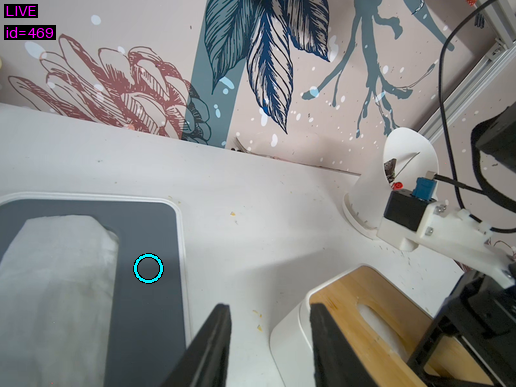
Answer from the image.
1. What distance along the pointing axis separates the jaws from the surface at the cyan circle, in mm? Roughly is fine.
Around 98 mm forward.
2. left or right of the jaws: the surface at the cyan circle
Left.
